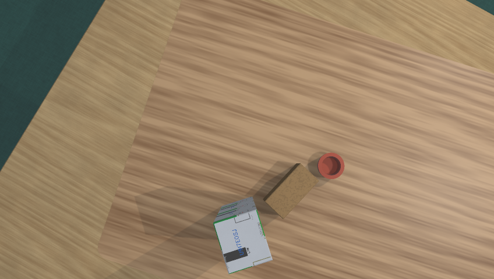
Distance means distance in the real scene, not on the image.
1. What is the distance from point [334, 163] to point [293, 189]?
Roughly 7.3 cm
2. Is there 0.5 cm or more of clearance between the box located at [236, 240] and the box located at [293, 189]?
Yep
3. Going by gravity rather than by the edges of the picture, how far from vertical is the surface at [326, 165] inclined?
Roughly 90 degrees
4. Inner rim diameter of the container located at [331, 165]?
Roughly 2.4 cm
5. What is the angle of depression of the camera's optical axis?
Roughly 86 degrees
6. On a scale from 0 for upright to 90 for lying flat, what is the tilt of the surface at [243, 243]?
Roughly 90 degrees
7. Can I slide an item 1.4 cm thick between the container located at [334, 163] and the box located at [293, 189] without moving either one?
Nope
